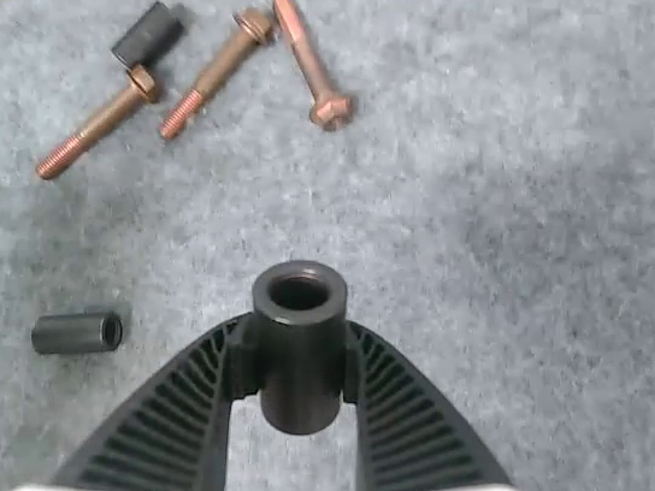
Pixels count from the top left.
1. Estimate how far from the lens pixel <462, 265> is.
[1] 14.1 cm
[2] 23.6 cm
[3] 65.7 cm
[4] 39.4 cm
[2] 23.6 cm
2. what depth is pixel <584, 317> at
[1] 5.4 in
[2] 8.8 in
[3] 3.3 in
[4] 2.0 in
[2] 8.8 in
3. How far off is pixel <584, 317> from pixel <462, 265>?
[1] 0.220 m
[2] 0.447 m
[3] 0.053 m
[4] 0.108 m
[3] 0.053 m
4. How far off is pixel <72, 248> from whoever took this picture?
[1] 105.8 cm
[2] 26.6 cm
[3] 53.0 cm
[2] 26.6 cm
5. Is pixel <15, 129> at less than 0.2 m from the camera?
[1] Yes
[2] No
[2] No
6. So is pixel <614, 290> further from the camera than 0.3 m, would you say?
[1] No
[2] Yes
[1] No
